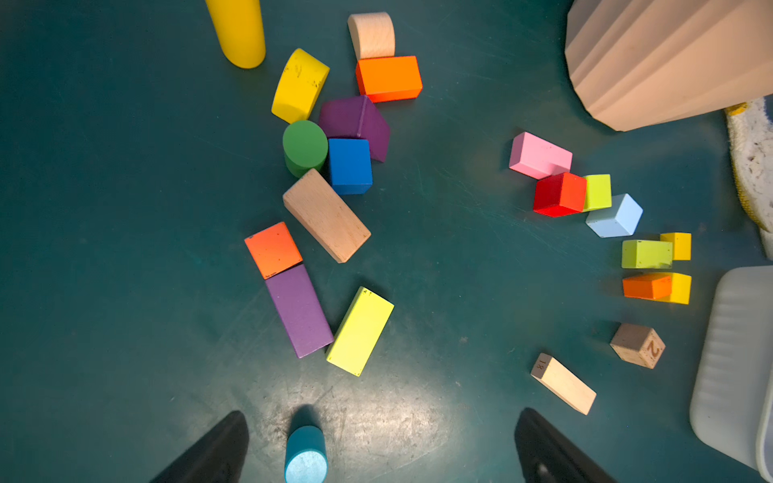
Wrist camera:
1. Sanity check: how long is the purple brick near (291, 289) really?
Approx. 2.3 inches.
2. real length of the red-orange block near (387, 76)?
Approx. 2.0 inches.
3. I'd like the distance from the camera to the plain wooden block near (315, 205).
Approx. 7.3 inches.
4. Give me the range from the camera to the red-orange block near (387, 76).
Approx. 8.4 inches.
